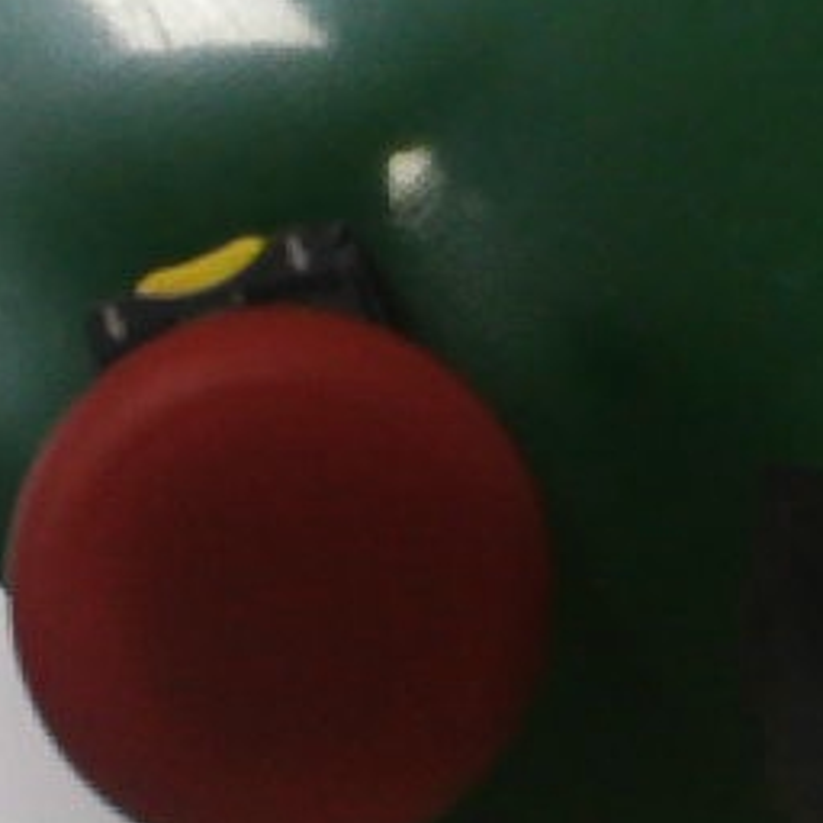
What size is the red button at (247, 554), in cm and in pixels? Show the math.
True size ≈ 4.1 cm
Edges: (88, 395), (474, 781)
Size in the image = √((474 − 88)² + (781 − 395)²) = 546 px
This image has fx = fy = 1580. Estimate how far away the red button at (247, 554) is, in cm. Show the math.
Depth = focal length × true size / size in the image = 1580 × 4.1 / 546 = 11.9 cm
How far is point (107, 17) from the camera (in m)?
0.182
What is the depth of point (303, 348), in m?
0.122
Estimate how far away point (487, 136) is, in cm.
18.3
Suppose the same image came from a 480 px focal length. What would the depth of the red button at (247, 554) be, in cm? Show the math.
Depth = focal length × true size / size in the image = 480 × 4.1 / 546 = 3.6 cm
